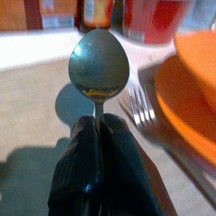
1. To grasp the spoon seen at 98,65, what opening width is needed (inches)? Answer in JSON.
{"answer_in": 1.8}
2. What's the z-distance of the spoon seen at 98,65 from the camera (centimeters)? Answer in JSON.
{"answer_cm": 13.3}
